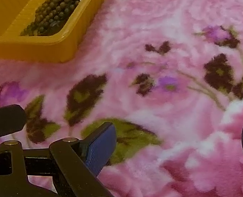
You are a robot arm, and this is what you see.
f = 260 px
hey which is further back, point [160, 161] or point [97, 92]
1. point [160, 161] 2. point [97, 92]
2. point [97, 92]
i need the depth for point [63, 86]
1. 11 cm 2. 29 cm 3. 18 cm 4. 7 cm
2. 29 cm
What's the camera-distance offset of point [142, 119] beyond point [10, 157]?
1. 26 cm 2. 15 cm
2. 15 cm
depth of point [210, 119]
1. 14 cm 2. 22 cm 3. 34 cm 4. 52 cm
2. 22 cm
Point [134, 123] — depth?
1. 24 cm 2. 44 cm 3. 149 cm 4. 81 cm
1. 24 cm
